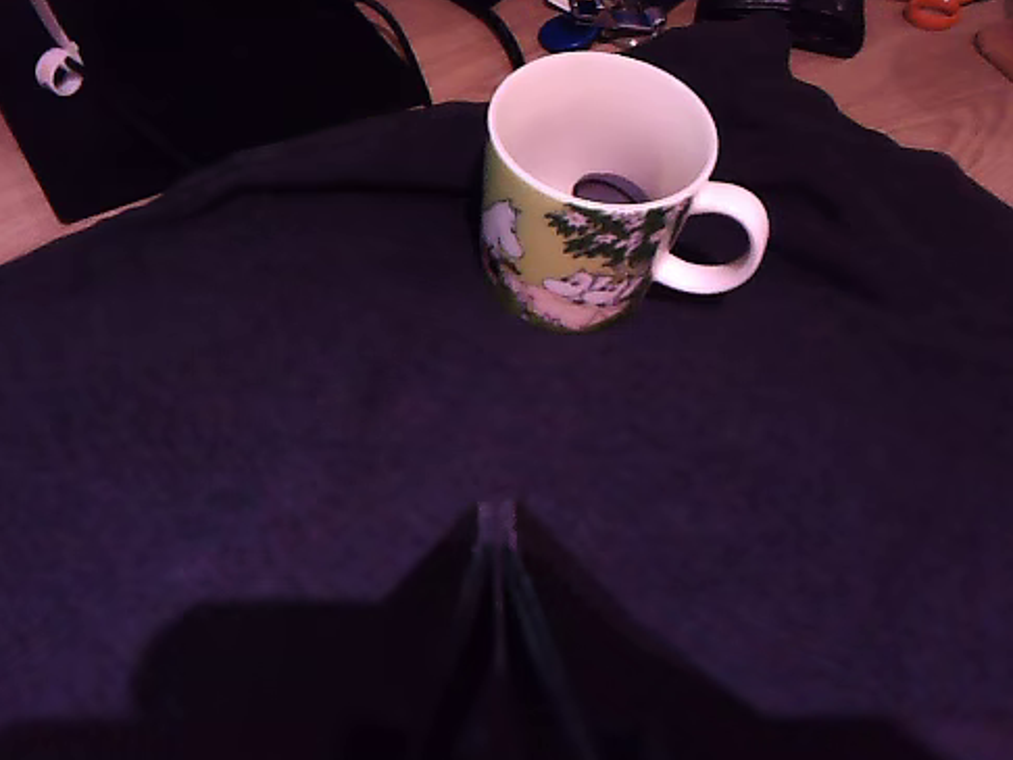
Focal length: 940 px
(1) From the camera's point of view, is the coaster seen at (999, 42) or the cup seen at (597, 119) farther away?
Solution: The farther one is the coaster.
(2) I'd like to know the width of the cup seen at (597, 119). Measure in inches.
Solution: It measures about 3.4 inches.
